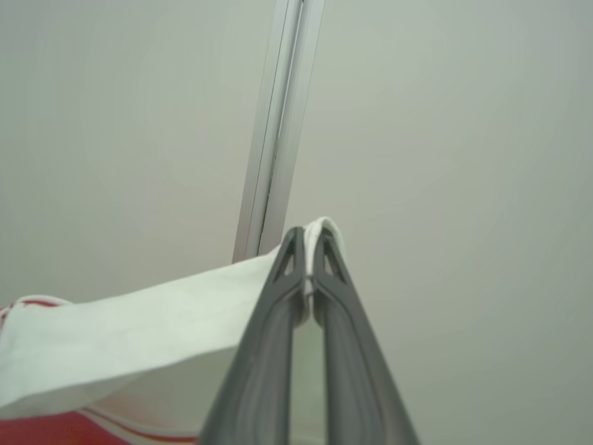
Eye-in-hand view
**Question:** Camera-to-point at [529, 216] range, in cm?
**Answer:** ~40.7 cm

**Question:** Work out how far the point at [417, 324] is from the camera's viewpoint. (Unit: cm)
**Answer:** ~43.8 cm

**Question:** distance from camera to the point at [501, 313], in cm?
**Answer:** ~41.9 cm

**Question:** Work out how far the point at [353, 222] is from the camera's viewpoint. (Unit: cm)
**Answer:** ~44.7 cm

**Question:** distance the point at [413, 57] and the point at [548, 99]
(Unit: cm)
**Answer:** ~20.0 cm

**Question:** How far are the point at [501, 313] and the point at [353, 222] from each other, in cm?
**Answer:** ~25.1 cm

